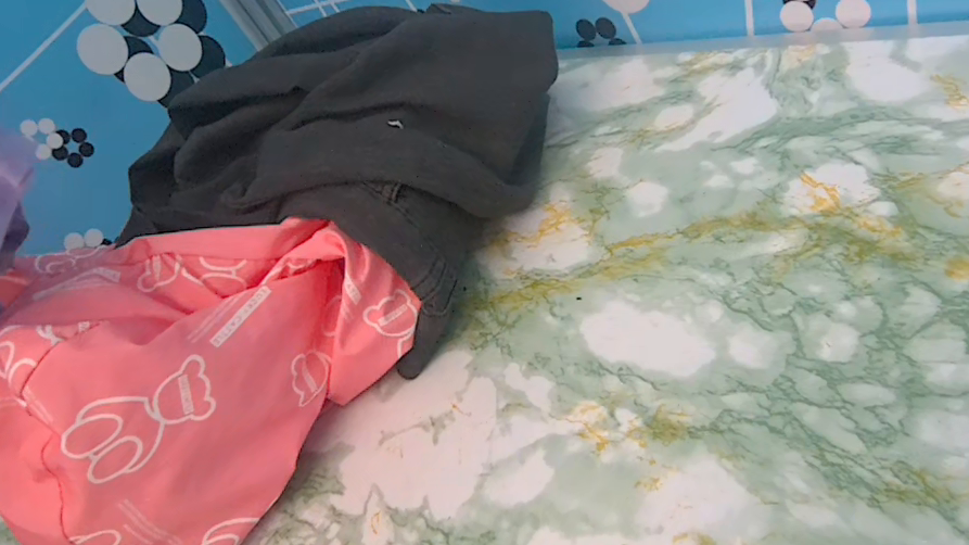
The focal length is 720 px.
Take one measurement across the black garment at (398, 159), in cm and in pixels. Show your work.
Physical size: about 24.1 cm
Edge pixels: (213, 72), (512, 212)
Apparent size = sqrt((512 - 213)^2 + (212 - 72)^2) = 330 px
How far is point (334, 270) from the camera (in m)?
0.437
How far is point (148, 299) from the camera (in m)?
0.391
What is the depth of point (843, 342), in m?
0.357
